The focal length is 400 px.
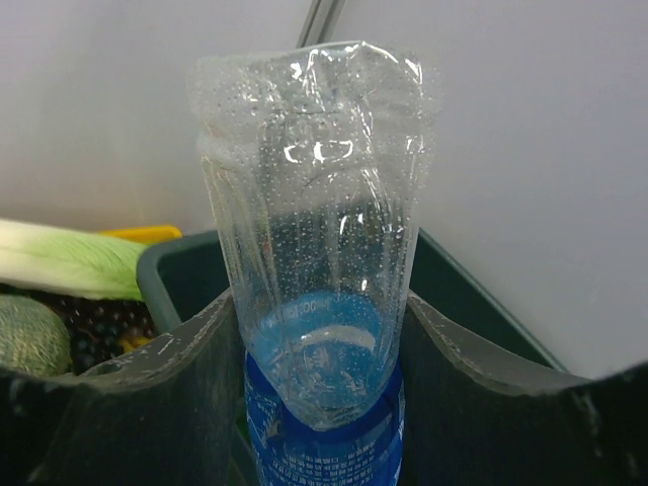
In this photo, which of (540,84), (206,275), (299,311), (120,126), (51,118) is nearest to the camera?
(299,311)

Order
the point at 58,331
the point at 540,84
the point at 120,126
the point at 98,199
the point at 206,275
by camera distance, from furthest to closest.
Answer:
the point at 98,199 > the point at 120,126 > the point at 58,331 > the point at 540,84 > the point at 206,275

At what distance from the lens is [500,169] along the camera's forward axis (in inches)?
15.24

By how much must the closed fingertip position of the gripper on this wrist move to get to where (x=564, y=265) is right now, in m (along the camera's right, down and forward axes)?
(0.212, -0.003, 0.201)

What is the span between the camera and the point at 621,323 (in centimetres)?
32.2

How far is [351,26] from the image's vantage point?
50.7cm

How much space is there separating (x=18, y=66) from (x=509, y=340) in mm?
564

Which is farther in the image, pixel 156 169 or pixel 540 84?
pixel 156 169

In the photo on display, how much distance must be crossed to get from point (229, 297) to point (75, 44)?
447 mm

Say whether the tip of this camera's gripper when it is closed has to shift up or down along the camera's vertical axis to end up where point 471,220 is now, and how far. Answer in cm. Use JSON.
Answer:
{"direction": "up", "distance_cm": 4.8}

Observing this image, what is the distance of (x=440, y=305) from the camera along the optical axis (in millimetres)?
398

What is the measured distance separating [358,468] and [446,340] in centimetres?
5.9

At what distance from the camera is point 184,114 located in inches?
21.58

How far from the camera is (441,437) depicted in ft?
0.28

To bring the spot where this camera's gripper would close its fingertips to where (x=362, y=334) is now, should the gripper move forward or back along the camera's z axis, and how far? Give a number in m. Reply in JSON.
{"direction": "back", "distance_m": 0.032}

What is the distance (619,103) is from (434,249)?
189 millimetres

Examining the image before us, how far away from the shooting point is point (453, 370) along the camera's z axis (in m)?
0.08

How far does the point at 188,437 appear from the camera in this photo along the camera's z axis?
3.13 inches

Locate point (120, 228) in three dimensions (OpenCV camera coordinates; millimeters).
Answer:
(-338, -31, 643)

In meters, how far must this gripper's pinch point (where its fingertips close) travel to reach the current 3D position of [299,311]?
0.03

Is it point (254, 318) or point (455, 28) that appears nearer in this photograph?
point (254, 318)

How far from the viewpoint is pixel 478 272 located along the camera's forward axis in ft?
1.36

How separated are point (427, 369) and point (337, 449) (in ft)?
0.14

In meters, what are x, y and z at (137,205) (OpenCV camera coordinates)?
(-0.302, -0.067, 0.624)

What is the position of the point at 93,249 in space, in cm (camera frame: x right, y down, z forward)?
(-28.1, 0.3, 47.1)

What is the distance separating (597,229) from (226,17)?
46.4cm

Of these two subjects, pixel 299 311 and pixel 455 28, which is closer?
pixel 299 311
